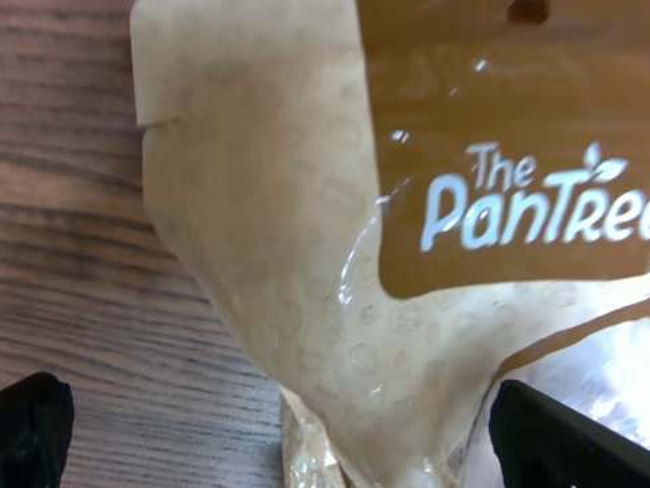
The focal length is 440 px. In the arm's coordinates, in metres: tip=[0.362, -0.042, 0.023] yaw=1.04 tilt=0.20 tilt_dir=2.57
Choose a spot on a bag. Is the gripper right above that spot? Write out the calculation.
Bag: at (428, 191)
Spot straight below the gripper: (273, 336)
Offset right in the picture ~ 0.027 m
Offset up in the picture ~ 0.046 m
Picture right, in the arm's axes = (cos(yaw), sin(yaw)) = (cos(1.04), sin(1.04)) = (0.506, 0.862)
Picture up, in the arm's axes = (-sin(yaw), cos(yaw)) = (-0.862, 0.506)
Move = offset right * picture right + offset up * picture up = 0.027 * (0.506, 0.862) + 0.046 * (-0.862, 0.506) = (-0.026, 0.047) m
Goal = tip + move = (0.362, -0.042) + (-0.026, 0.047) = (0.336, 0.005) m
Distance to move = sqrt((-0.026)**2 + 0.047**2) = 0.054 m
Lined up (within 0.02 m)? 0.054 >= 0.02, so no
